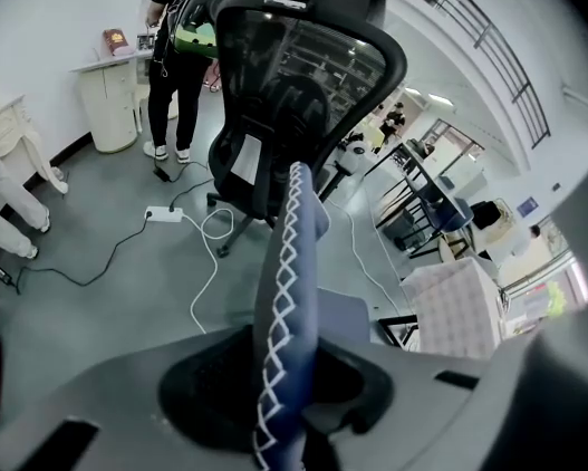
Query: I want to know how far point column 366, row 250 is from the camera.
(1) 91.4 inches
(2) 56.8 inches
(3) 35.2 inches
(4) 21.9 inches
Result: (2)
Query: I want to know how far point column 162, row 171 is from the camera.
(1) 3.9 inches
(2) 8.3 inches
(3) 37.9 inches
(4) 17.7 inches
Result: (3)
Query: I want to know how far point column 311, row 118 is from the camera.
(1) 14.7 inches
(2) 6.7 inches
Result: (1)
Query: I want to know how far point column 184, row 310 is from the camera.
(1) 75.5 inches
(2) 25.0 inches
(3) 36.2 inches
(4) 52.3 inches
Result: (2)
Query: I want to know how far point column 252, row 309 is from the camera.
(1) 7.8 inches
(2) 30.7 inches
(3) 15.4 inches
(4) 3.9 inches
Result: (2)
